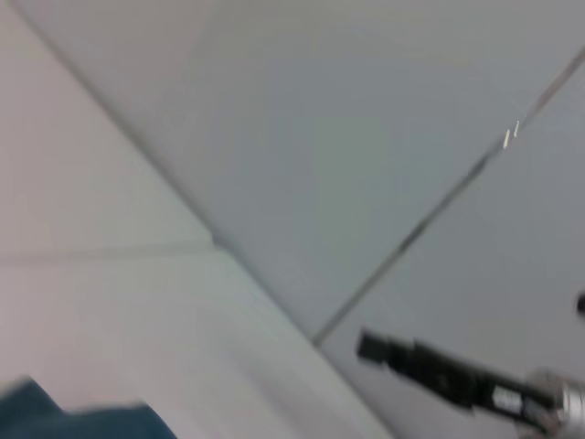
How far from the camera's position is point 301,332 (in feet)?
2.207

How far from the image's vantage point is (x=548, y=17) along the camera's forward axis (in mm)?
566

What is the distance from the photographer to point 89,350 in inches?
16.13

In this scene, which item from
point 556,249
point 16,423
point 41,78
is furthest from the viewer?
point 41,78

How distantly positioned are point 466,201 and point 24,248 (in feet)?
1.448

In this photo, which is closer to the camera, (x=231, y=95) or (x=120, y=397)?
(x=120, y=397)

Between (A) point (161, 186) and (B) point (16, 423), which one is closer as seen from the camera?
(B) point (16, 423)

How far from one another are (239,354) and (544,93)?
405 mm

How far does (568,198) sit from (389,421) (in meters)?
0.317

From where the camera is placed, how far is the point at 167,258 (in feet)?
1.923

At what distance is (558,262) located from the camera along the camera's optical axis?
1.914 ft

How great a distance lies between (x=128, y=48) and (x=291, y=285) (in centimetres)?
40.0

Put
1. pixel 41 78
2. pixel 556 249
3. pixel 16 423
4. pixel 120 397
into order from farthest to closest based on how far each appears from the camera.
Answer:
pixel 41 78 > pixel 556 249 > pixel 120 397 > pixel 16 423

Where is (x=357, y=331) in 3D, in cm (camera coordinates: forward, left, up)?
(67.1, -8.6, -13.1)

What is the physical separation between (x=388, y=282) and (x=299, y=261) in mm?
114

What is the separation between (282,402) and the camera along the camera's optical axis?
0.531m

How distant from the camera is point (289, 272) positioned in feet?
2.309

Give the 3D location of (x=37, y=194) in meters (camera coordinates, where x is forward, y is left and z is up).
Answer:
(0.514, 0.228, 0.026)

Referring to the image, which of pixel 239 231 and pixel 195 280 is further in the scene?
pixel 239 231

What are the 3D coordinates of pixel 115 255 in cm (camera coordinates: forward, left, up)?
(52.5, 16.0, -3.1)

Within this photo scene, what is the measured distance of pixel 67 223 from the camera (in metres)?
0.511

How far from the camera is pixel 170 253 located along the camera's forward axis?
59.9 cm

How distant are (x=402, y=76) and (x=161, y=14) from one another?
1.121 feet
